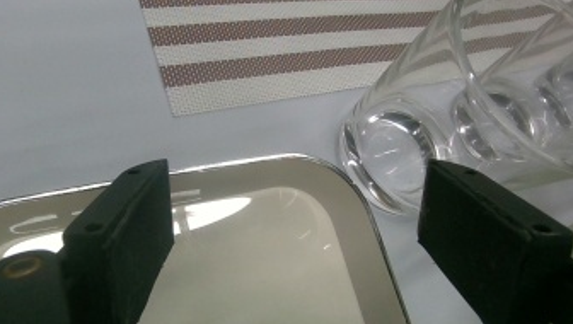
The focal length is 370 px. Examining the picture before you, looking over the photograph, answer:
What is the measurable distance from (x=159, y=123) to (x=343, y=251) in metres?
0.097

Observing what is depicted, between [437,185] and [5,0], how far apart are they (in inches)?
7.31

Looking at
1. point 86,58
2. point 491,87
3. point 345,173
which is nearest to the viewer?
point 86,58

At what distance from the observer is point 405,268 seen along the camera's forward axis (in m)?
0.177

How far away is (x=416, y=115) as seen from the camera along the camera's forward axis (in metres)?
0.198

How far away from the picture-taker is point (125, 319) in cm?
6.6

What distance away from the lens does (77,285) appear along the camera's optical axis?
62 millimetres

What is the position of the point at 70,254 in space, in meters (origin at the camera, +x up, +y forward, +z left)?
(-0.016, 0.061, 0.037)

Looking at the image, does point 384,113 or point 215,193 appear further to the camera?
point 384,113

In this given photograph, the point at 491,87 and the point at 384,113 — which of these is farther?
the point at 491,87

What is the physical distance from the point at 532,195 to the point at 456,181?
0.170 meters

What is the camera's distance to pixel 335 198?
0.156 metres

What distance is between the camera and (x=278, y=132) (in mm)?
177

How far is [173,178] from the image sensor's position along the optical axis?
0.130m

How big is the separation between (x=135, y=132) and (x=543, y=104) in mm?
234

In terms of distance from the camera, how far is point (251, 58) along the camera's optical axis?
0.187 metres

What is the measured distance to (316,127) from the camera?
0.611 feet

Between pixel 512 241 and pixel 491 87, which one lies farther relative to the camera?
pixel 491 87

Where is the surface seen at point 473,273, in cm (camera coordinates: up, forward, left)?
(-2.5, 8.5, -4.1)

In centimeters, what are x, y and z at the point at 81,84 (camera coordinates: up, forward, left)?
(3.3, 15.1, 8.8)

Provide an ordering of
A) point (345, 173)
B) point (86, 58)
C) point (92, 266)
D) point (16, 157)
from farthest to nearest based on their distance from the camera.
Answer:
point (345, 173), point (86, 58), point (16, 157), point (92, 266)

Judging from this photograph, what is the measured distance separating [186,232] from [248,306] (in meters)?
0.037

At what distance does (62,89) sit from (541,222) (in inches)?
6.50
